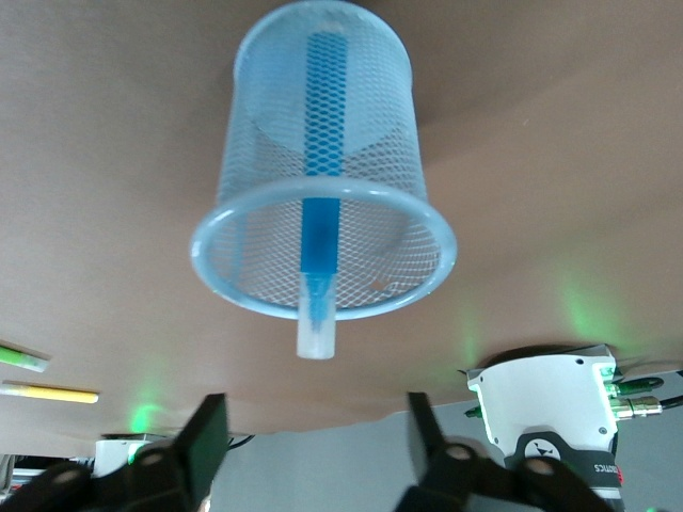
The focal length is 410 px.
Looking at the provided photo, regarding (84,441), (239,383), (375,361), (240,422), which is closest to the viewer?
(375,361)

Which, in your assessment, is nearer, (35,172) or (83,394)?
(35,172)

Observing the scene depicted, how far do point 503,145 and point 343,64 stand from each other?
11.8 centimetres

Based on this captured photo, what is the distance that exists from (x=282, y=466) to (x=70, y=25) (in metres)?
1.074

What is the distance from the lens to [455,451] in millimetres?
110

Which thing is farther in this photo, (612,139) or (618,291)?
(618,291)

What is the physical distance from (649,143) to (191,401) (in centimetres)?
74.9

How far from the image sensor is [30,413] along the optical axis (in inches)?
32.06

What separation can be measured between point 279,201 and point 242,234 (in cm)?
6.2

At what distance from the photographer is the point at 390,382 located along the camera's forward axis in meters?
0.631

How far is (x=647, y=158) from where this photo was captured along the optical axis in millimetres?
233

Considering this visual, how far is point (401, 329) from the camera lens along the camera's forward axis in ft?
1.470

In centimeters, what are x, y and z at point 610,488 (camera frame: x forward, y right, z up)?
(43.7, 28.5, -24.6)

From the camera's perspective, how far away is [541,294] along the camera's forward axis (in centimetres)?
38.1

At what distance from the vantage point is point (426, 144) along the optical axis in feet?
0.732

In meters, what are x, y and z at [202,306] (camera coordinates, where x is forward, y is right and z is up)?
(0.396, -0.136, -0.047)

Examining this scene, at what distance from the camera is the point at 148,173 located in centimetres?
24.0
